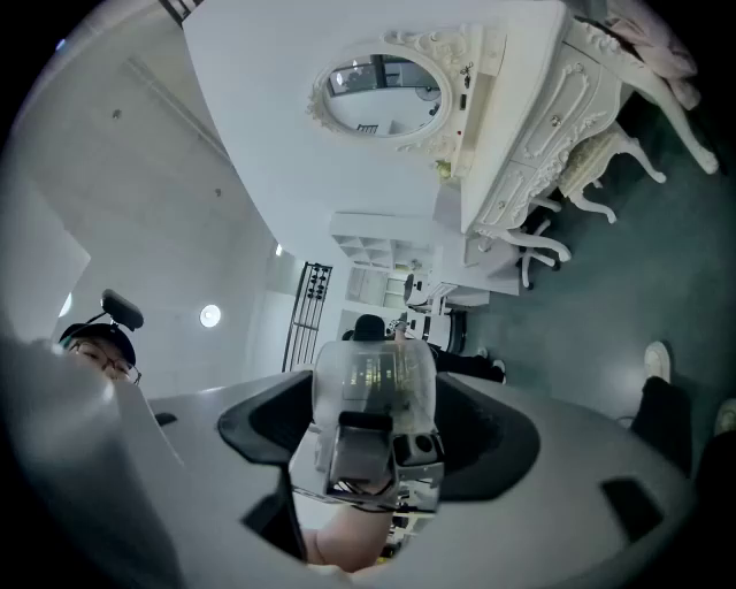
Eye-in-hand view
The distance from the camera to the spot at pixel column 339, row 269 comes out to 13.1ft.
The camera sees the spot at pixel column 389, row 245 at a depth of 5.7ft.
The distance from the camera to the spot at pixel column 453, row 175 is 2.6ft.
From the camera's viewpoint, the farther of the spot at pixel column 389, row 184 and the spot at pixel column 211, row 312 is the spot at pixel column 211, row 312.
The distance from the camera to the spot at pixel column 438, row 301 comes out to 6.8ft.
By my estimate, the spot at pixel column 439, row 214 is 4.3ft from the camera.
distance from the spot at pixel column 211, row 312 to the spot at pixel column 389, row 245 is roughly 13.4ft
